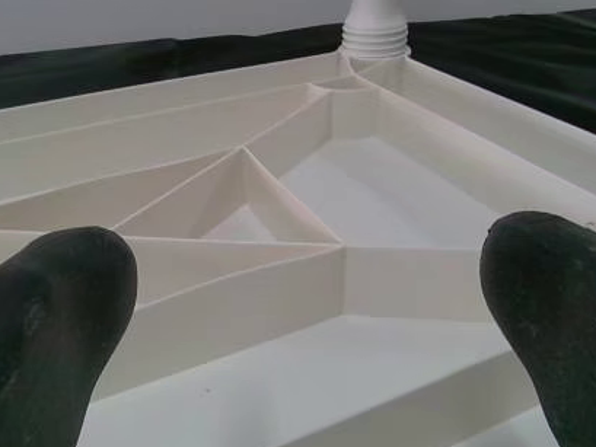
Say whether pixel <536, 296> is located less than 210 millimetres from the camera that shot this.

yes

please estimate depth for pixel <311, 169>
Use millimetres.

~341 millimetres

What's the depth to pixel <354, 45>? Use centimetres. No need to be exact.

~42 centimetres

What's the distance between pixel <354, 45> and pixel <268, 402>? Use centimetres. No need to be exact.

~29 centimetres

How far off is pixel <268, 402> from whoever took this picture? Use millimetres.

~200 millimetres

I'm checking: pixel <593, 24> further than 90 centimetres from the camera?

no

